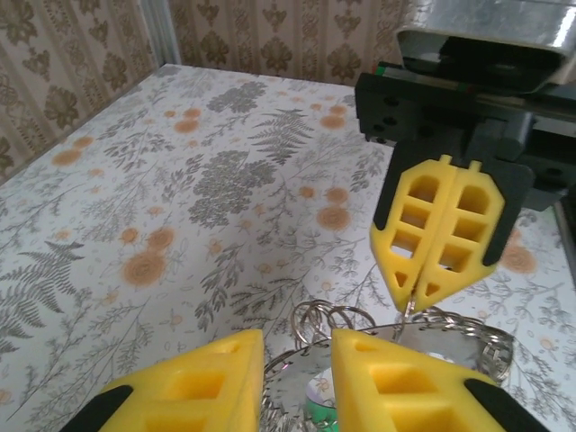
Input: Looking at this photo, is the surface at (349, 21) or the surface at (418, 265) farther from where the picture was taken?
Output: surface at (349, 21)
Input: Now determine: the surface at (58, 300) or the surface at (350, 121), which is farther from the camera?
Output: surface at (350, 121)
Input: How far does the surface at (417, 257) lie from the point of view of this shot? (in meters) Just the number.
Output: 0.141
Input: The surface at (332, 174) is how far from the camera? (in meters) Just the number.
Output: 0.482
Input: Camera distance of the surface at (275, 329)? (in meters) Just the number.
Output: 0.325
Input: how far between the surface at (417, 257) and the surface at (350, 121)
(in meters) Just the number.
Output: 0.470
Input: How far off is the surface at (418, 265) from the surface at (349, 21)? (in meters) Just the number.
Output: 0.623
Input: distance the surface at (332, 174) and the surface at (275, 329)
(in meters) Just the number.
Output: 0.237
